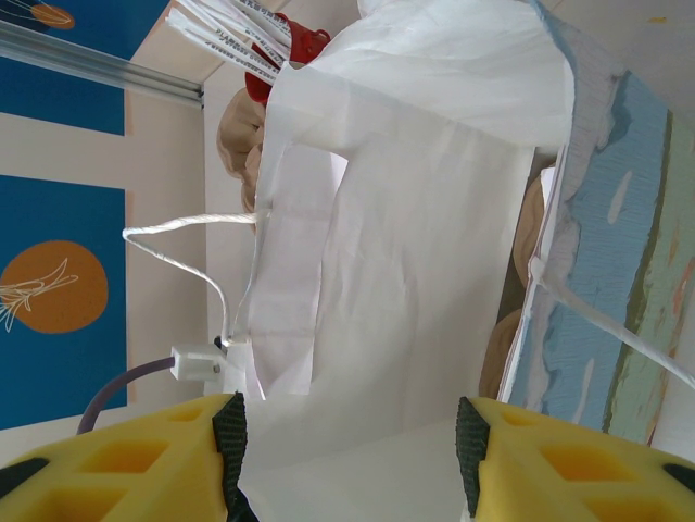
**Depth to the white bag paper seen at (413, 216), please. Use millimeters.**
262 millimeters.

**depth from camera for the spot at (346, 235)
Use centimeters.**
23 centimeters.

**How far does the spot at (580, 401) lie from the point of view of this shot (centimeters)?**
18 centimeters.

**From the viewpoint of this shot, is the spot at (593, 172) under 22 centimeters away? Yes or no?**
Yes.

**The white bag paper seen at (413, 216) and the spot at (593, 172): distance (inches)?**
5 inches.

